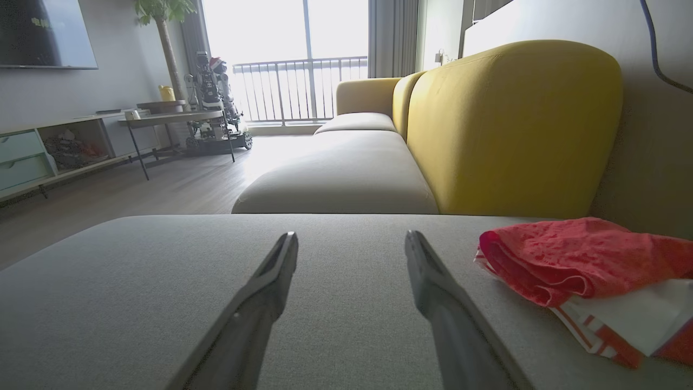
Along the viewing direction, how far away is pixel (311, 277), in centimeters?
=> 32.9 cm.
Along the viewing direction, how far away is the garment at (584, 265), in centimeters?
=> 24.2 cm.
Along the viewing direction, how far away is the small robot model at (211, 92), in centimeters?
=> 261.1 cm.
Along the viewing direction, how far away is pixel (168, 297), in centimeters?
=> 31.1 cm.
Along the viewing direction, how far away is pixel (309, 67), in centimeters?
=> 346.5 cm.
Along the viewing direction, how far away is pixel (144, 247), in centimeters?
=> 42.2 cm.
